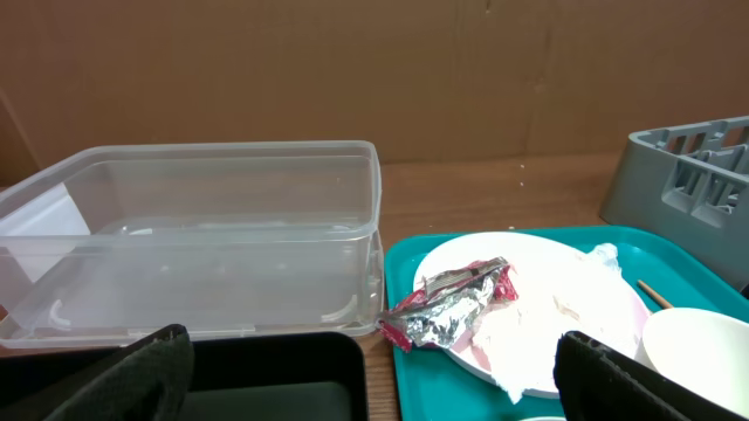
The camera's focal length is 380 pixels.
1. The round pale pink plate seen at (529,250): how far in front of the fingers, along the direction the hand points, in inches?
10.0 in
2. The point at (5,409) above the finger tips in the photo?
No
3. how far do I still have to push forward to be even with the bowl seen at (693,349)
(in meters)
0.072 m
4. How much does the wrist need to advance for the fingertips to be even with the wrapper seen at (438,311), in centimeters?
14.2 cm
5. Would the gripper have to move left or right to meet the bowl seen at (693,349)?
Right
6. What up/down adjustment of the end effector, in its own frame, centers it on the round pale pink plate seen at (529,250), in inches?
Down: 5.1 in
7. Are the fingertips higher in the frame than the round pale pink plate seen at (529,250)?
No
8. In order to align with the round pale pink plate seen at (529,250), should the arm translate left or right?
Right
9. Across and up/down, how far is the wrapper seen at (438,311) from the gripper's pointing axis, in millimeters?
Right: 45 mm and down: 112 mm
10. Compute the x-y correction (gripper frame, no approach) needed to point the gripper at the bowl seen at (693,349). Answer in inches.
Right: 6.4 in and down: 3.0 in
